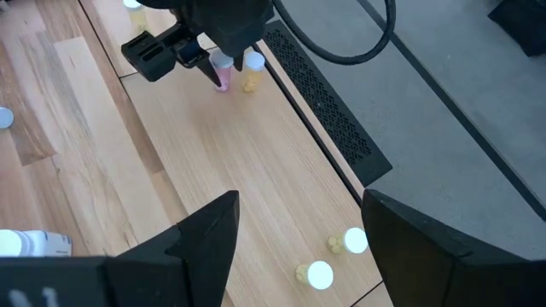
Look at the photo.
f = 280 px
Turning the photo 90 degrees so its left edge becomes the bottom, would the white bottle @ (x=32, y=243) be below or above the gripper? below
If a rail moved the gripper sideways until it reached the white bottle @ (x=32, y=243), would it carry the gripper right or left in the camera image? left
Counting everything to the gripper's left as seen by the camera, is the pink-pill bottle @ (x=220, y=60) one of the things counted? yes
